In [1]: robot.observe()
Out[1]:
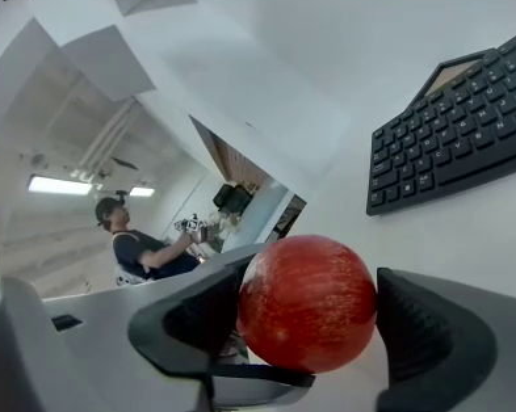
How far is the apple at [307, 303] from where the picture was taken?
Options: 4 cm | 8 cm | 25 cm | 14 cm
8 cm
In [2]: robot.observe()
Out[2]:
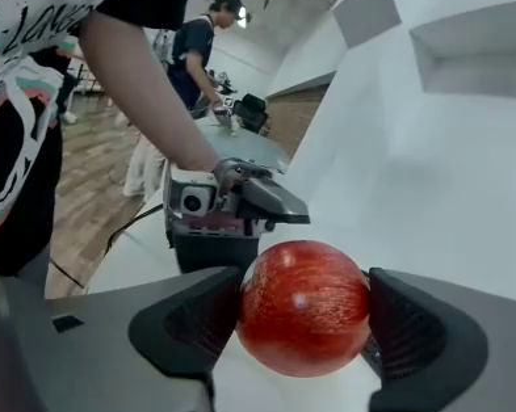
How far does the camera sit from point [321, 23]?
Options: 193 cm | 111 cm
193 cm
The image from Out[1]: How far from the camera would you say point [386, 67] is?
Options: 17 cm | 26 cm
26 cm
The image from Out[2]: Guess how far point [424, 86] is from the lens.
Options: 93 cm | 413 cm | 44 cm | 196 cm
44 cm
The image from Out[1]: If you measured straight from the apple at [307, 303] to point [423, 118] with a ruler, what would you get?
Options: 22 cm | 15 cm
22 cm
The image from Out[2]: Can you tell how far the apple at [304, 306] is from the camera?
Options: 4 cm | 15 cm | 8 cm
8 cm
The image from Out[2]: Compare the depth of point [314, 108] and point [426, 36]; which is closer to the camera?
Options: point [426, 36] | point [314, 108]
point [426, 36]
